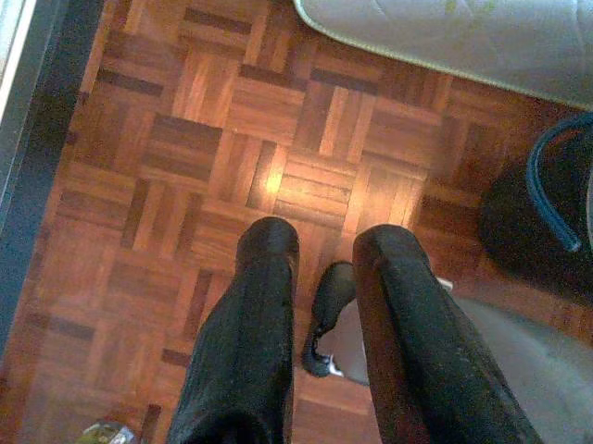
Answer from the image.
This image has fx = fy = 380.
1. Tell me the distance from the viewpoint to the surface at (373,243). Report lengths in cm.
9.0
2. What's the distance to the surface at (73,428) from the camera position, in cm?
63.3
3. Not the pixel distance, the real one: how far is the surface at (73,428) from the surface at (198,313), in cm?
29.3
